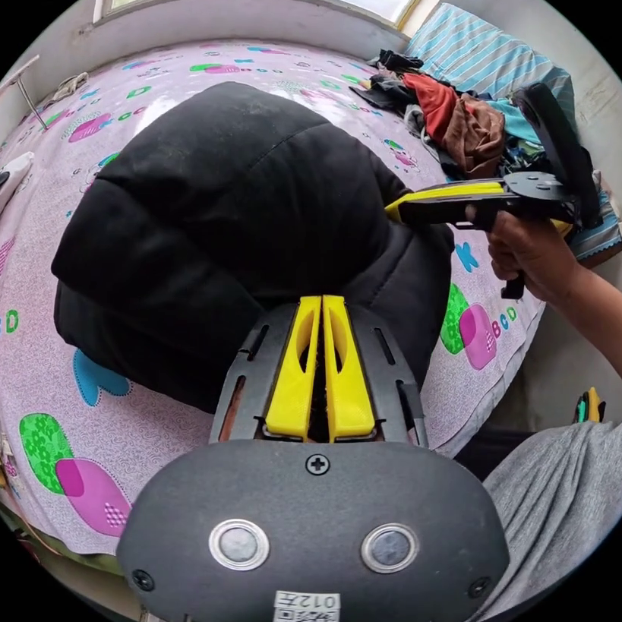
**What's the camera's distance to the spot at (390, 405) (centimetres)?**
It's about 6.9 centimetres away.

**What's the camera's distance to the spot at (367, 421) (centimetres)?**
It's about 6.5 centimetres away.

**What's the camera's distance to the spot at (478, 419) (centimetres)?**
It's about 30.0 centimetres away.

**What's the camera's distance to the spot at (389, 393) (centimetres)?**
It's about 7.3 centimetres away.

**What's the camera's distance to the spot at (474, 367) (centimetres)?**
It's about 32.4 centimetres away.

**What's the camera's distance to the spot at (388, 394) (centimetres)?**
It's about 7.2 centimetres away.

